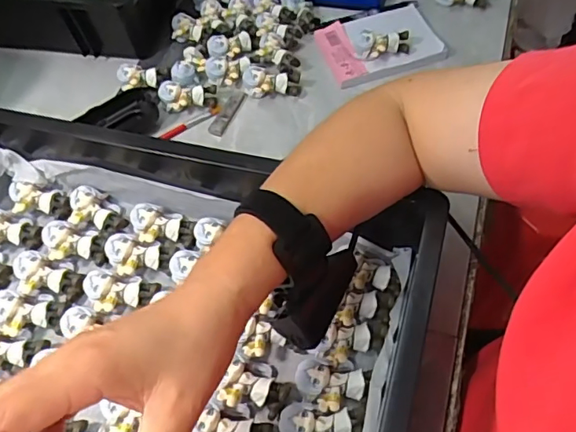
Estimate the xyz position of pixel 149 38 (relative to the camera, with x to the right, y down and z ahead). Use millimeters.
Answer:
(-155, -200, 589)

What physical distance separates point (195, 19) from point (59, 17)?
0.456ft

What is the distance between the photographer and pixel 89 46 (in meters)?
0.59

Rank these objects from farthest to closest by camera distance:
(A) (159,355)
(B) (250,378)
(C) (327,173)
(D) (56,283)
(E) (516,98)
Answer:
(D) (56,283) > (B) (250,378) > (C) (327,173) > (E) (516,98) > (A) (159,355)

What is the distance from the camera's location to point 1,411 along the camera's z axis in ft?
0.69

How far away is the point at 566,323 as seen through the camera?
23.5 cm

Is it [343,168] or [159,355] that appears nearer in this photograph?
[159,355]

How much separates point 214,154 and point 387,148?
15.0 cm

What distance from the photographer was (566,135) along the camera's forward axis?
9.52 inches

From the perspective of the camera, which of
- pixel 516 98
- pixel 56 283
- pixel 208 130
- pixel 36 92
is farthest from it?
pixel 36 92

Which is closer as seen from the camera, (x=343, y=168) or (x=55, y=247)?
(x=343, y=168)

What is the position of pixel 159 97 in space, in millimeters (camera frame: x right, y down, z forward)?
(-134, -125, 550)

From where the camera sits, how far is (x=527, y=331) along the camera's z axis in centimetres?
25.0

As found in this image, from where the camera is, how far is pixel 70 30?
0.57 meters

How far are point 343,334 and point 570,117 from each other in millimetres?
223

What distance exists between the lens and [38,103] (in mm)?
606

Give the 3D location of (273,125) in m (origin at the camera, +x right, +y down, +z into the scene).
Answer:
(-0.015, -0.095, 0.537)

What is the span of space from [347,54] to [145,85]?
219mm

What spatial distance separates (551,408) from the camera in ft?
0.79

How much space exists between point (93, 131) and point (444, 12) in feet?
1.25

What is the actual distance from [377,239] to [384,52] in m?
0.21

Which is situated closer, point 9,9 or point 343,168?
point 343,168

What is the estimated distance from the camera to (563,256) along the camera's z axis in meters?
0.23
